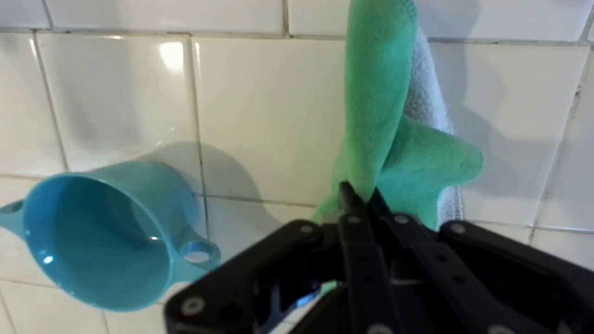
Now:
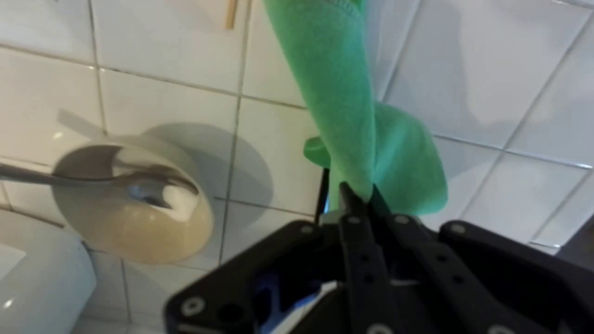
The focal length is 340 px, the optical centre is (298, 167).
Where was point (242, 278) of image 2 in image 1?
on the gripper
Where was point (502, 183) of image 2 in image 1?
out of view
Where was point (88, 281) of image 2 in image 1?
out of view
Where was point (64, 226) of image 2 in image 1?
out of view
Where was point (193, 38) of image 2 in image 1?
hidden
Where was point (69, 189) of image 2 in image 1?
out of view
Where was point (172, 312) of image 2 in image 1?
on the gripper
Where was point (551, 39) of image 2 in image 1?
out of view
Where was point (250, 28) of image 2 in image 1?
hidden
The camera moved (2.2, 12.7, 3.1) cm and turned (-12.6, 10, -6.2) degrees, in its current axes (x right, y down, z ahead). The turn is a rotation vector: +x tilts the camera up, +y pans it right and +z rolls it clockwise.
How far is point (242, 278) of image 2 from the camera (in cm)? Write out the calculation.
Same point in image 1: it moves with the camera, so can't triangulate
Depth by eye ≈ 9.5 cm
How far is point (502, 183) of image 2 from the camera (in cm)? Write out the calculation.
Same point in image 1: out of view, so can't triangulate
Depth by eye ≈ 30.2 cm
